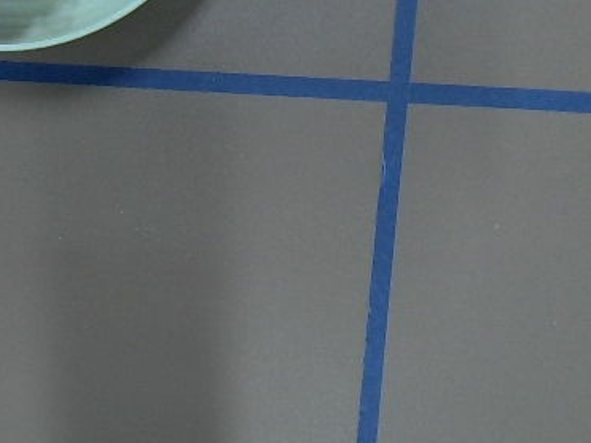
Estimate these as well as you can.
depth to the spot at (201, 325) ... 15 in
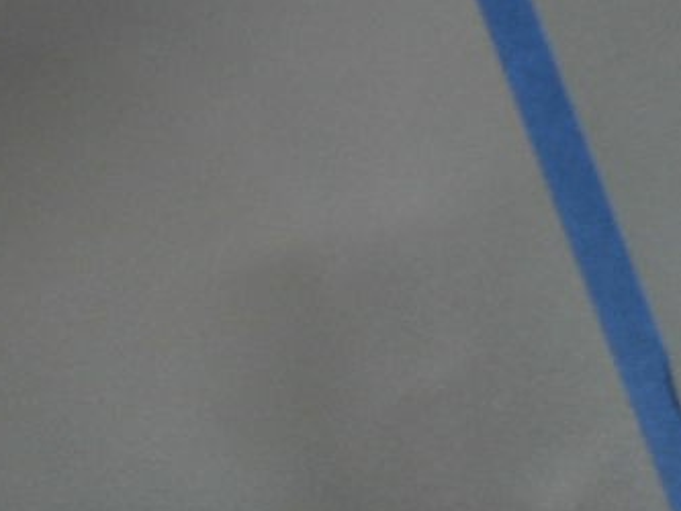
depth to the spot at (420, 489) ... 7 in
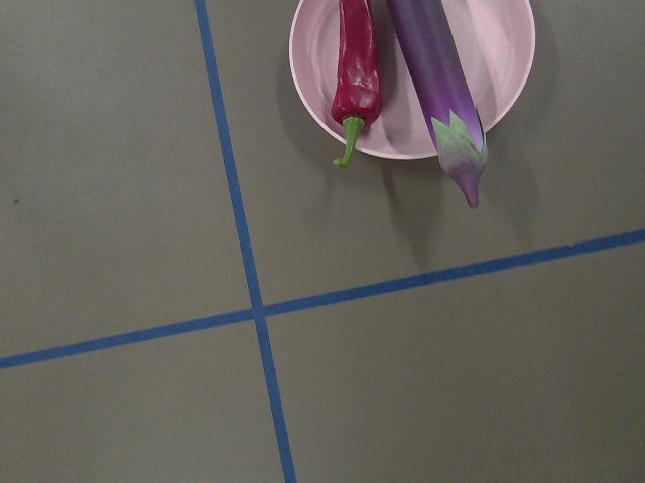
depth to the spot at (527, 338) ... 15 in
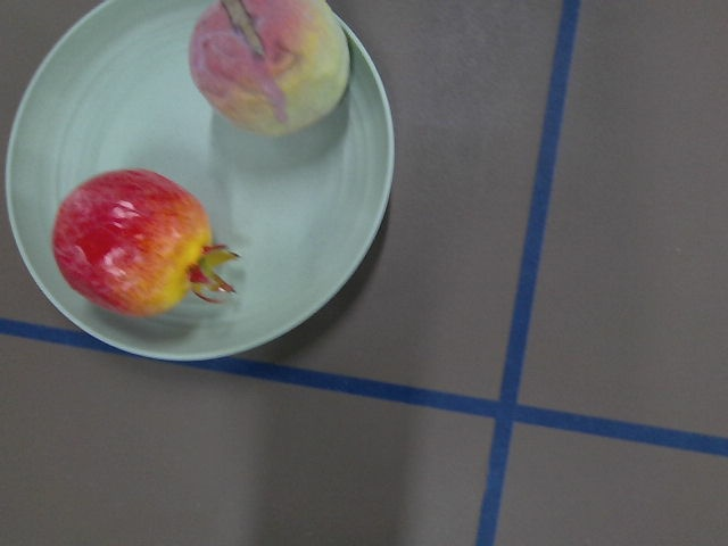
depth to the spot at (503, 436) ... 12 in
